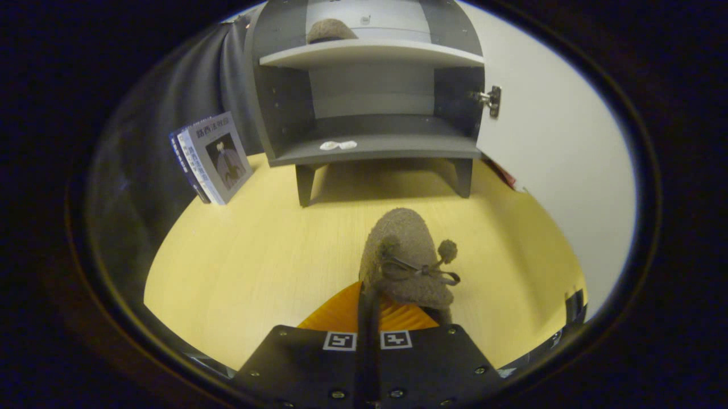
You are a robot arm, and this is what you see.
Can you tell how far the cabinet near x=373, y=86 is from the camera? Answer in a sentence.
The camera depth at the cabinet near x=373, y=86 is 40.1 cm.
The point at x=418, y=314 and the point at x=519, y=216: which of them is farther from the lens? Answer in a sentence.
Of the point at x=418, y=314 and the point at x=519, y=216, the one with the larger depth is the point at x=519, y=216.
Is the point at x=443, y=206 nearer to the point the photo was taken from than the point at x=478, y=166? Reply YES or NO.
YES.
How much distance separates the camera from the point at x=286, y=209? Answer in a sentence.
The distance between the camera and the point at x=286, y=209 comes out to 35.0 cm.
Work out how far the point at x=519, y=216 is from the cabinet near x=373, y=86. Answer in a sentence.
The 3D distance between the point at x=519, y=216 and the cabinet near x=373, y=86 comes to 52.4 cm.
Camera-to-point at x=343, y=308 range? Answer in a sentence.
Judging by eye, the point at x=343, y=308 is 10.0 cm from the camera.
